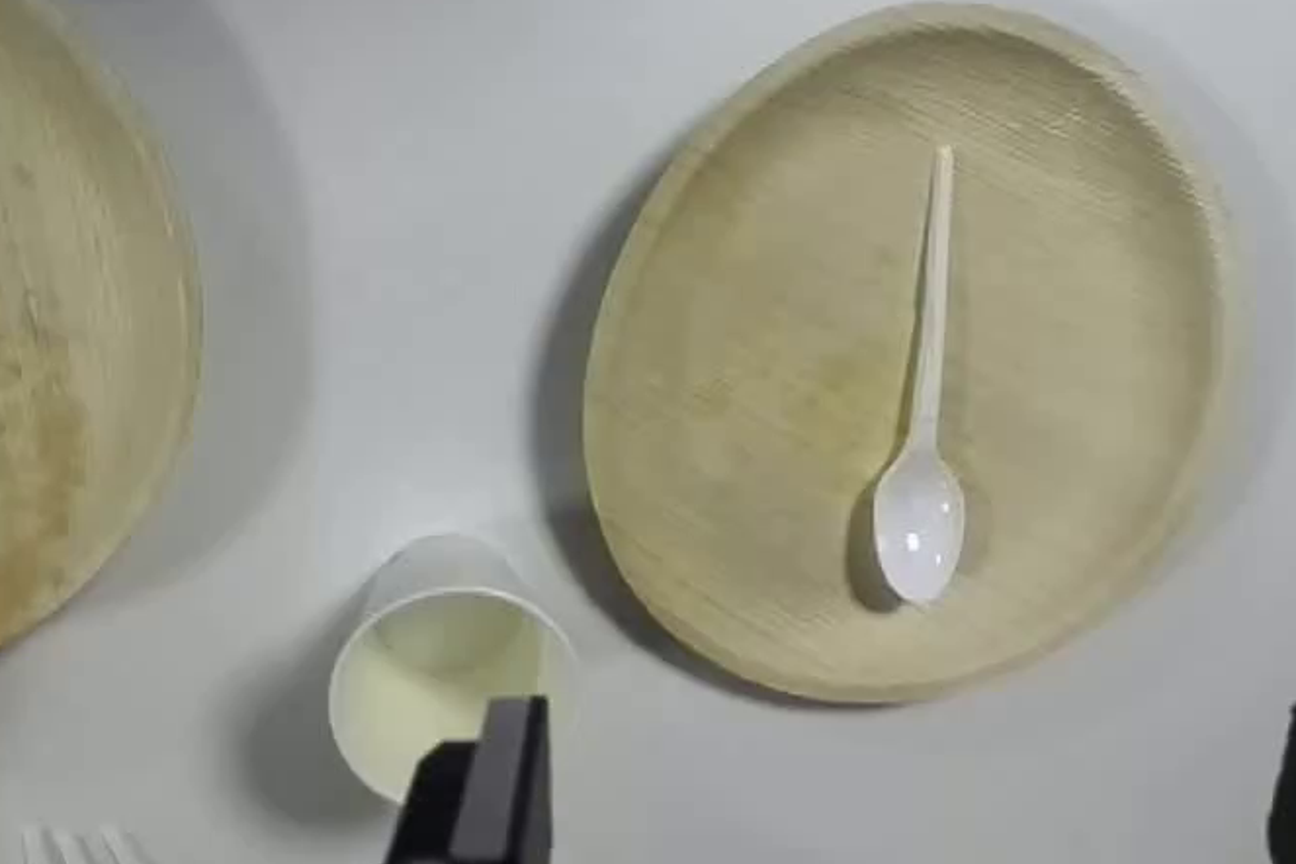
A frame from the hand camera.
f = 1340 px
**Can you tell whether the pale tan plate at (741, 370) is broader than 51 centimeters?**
No.

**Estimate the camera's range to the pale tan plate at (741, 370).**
48.0 centimeters.

